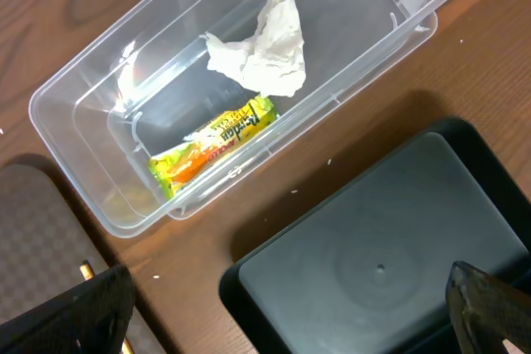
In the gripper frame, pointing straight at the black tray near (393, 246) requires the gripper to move down.
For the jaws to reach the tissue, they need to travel 1.6 cm left, 5.6 cm up and 23.8 cm forward.
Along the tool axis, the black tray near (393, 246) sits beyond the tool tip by 18.5 cm.
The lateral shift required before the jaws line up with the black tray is 10.7 cm right.
